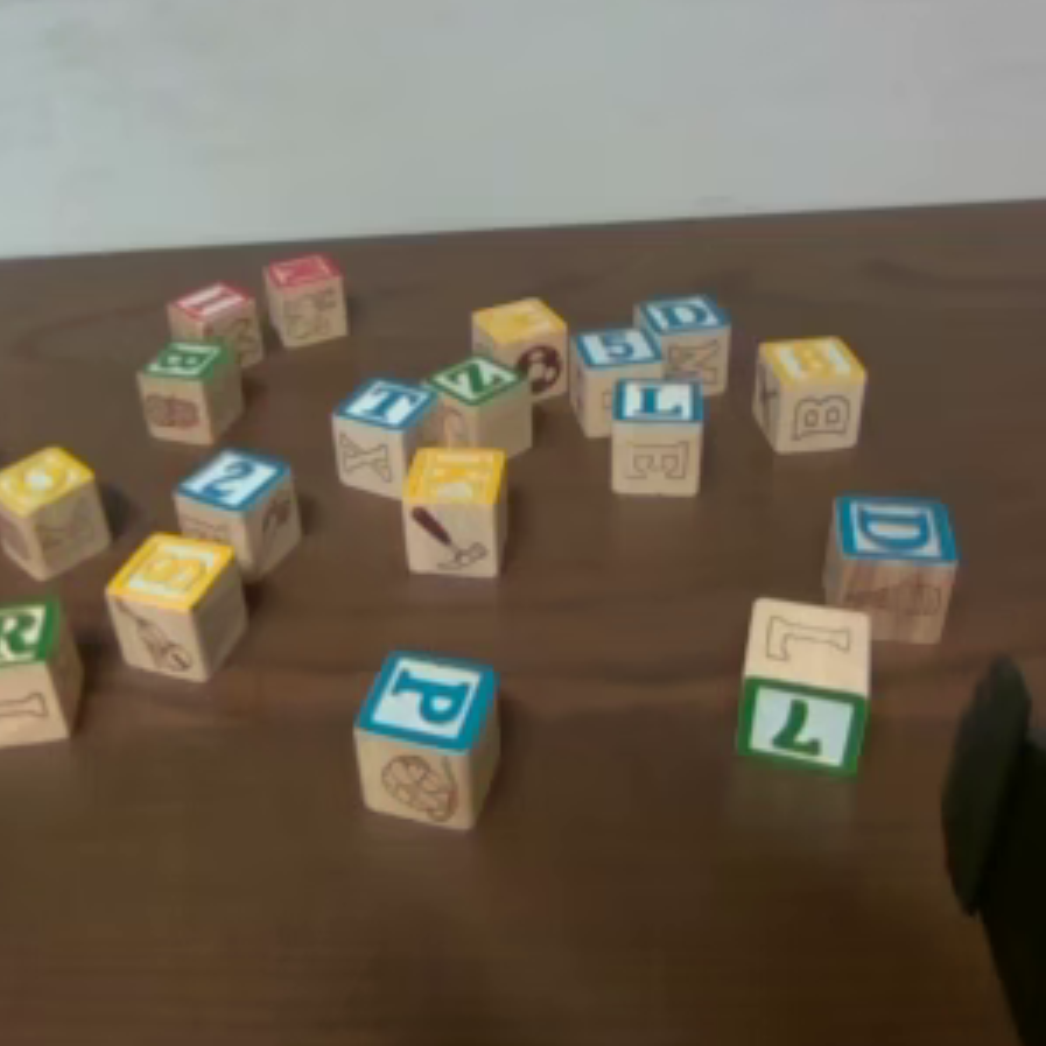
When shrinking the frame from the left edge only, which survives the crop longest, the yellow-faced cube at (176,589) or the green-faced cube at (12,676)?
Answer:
the yellow-faced cube
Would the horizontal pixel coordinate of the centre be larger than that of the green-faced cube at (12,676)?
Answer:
yes
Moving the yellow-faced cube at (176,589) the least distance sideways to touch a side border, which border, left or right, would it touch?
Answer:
left
